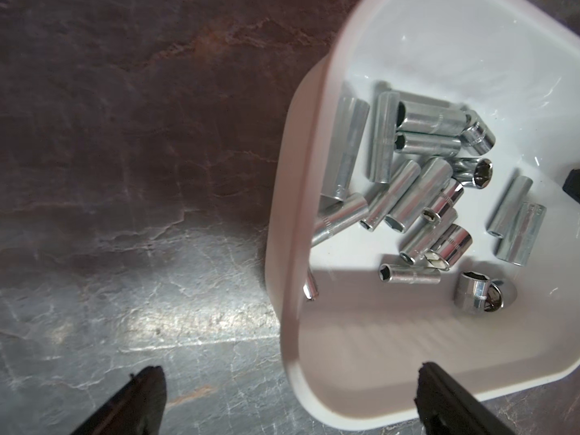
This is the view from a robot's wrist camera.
Question: Compute the lateral displacement of the small shiny metal socket seen at <408, 172> from the center of the fingertips. (in metres) Tell me briefly.
Answer: Best guess: 0.073 m to the right.

Question: how much further does the gripper need to advance to be level with the small shiny metal socket seen at <408, 172>
(in metres) Tell me briefly.
Answer: About 0.101 m, forward only.

Question: What's the image-vertical offset of the small shiny metal socket seen at <408, 172> from the gripper's line in the wrist camera, in metres? Tell me briefly.
Answer: Just 0.038 m up.

